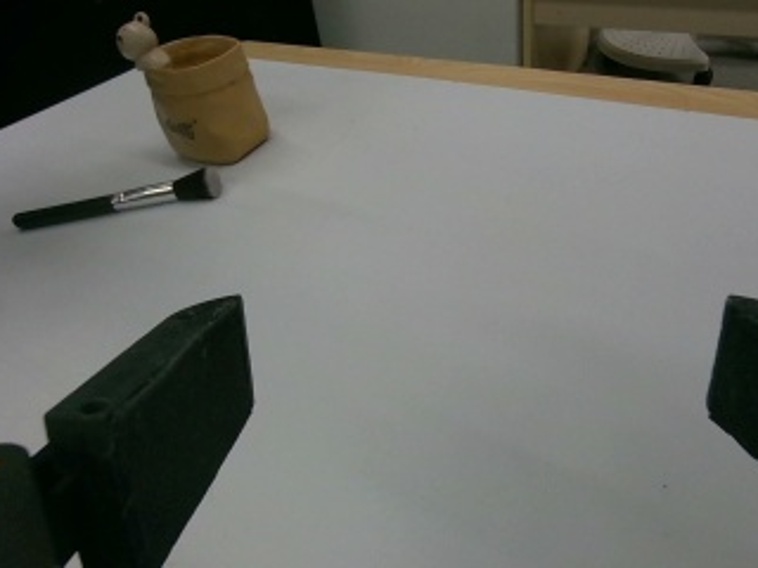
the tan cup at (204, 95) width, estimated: 7.6 centimeters.
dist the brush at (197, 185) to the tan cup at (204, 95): 6.7 centimeters.
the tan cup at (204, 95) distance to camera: 36.9 centimeters.
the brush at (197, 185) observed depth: 36.3 centimeters.
